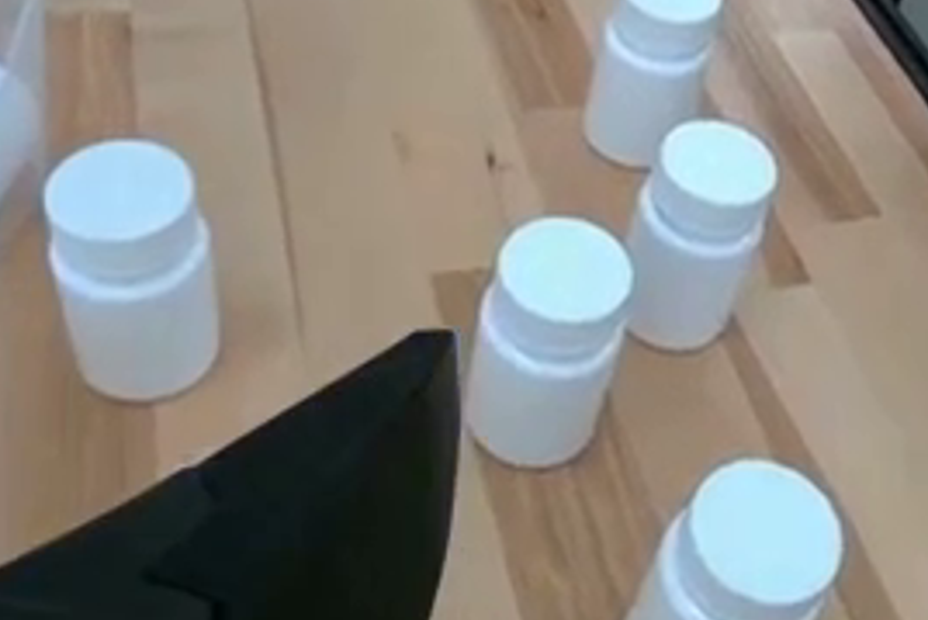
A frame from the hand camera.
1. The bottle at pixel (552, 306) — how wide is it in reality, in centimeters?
About 3.8 cm.
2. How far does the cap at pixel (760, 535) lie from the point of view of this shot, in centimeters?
About 25.1 cm.
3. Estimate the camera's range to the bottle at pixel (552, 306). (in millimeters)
About 286 mm.
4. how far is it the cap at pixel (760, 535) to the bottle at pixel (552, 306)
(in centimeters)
About 7.6 cm.
